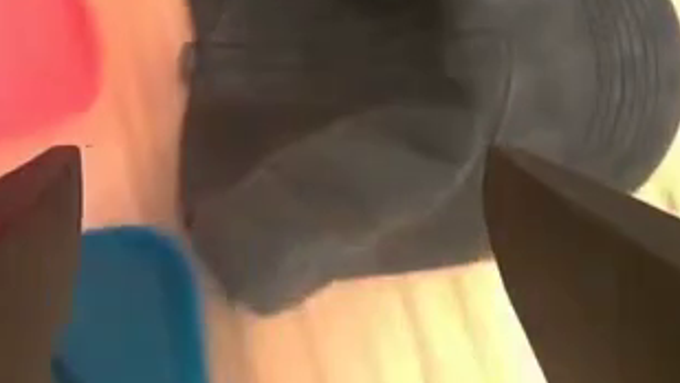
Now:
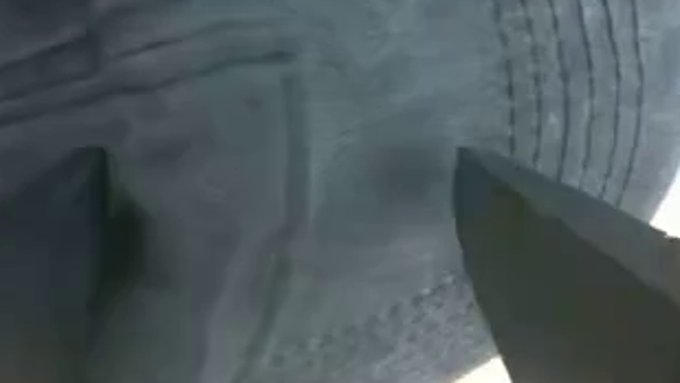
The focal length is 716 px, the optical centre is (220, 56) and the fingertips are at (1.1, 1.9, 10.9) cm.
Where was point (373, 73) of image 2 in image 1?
[540, 54]
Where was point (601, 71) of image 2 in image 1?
[639, 76]
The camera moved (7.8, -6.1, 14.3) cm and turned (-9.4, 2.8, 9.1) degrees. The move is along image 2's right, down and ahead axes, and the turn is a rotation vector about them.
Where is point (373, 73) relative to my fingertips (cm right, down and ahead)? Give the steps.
In image 1: (540, 54)
Lens distortion: small
With the camera's turn undone = (540, 54) rotated by (9.4, -2.8, -9.1) degrees = (491, -111)
Disparity in y = -111 - 73 = -184 px
Pixels from centre = -111 - 56 = -167 px
Depth = (focal length * move down - pixels from centre * move ahead) / disparity = (716 * (-6.1) - (-167) * 14.3) / (-184) = (-4367.6 - (-2388.1)) / (-184) = -1979.5 / (-184) = 10.8 cm
Right of the camera = (x - centre x) * depth / focal length = (373 - 220) * 10.8 / 716 = 2.3 cm
Down from the camera = (y - centre y) * depth / focal length = (73 - 56) * 10.8 / 716 = 0.3 cm
Offset = (right, down, depth) - fingertips = (2.3, 0.3, 10.8) - (1.1, 1.9, 10.9) = (1.2, -1.6, -0.1) cm
Between the fingers? maybe
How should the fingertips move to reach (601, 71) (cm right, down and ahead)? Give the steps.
In image 1: (639, 76)
Lens distortion: small
With the camera's turn undone = (639, 76) rotated by (9.4, -2.8, -9.1) degrees = (588, -104)
Disparity in y = -104 - 71 = -175 px
Pixels from centre = -104 - 56 = -160 px
Depth = (focal length * move down - pixels from centre * move ahead) / disparity = (716 * (-6.1) - (-160) * 14.3) / (-175) = (-4367.6 - (-2288)) / (-175) = -2079.6 / (-175) = 11.9 cm
Right of the camera = (x - centre x) * depth / focal length = (601 - 220) * 11.9 / 716 = 6.3 cm
Down from the camera = (y - centre y) * depth / focal length = (71 - 56) * 11.9 / 716 = 0.2 cm
Offset = (right, down, depth) - fingertips = (6.3, 0.2, 11.9) - (1.1, 1.9, 10.9) = (5.2, -1.7, 1.0) cm
Between the fingers? no
